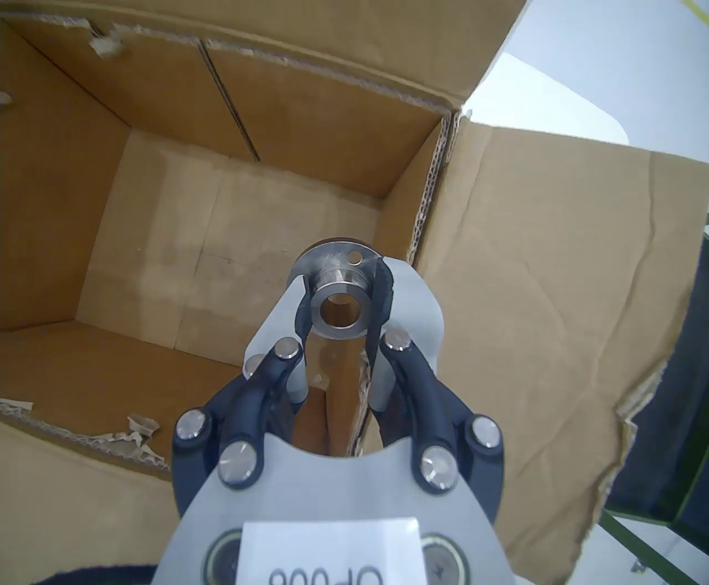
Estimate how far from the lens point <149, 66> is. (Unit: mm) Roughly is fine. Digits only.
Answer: 164
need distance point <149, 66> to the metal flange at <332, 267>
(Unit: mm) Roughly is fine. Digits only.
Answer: 188
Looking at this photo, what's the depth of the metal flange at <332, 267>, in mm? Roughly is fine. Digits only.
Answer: 127
